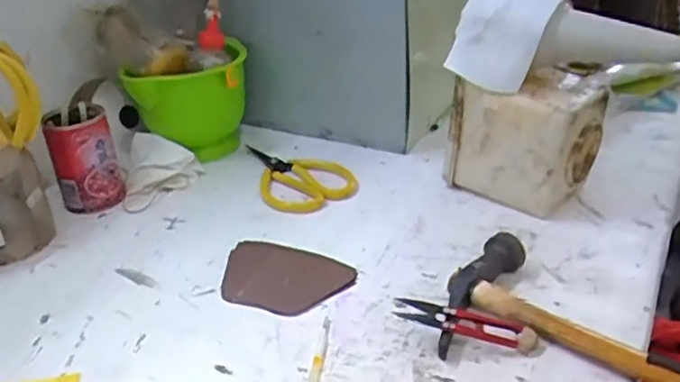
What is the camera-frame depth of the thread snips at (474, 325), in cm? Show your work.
Edges: (394, 312), (536, 346)
True size parallel to the image plane: about 10.8 cm
Size in pixels = sqrt((536 - 394)^2 + (346 - 312)^2) = 146 px
Focal length: about 610 px
Depth = focal length * true size / size in pixels = 610 * 10.8 / 146 = 45.1 cm
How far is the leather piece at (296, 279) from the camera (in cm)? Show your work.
Edges: (229, 253), (353, 283)
True size parallel to the image plane: about 11.2 cm
Size in pixels = sqrt((353 - 229)^2 + (283 - 253)^2) = 128 px
Depth = focal length * true size / size in pixels = 610 * 11.2 / 128 = 53.4 cm
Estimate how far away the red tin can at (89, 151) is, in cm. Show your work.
Edges: (69, 107), (100, 211)
True size parallel to the image plane: about 11.5 cm
Size in pixels = sqrt((100 - 69)^2 + (211 - 107)^2) = 109 px
Depth = focal length * true size / size in pixels = 610 * 11.5 / 109 = 64.4 cm
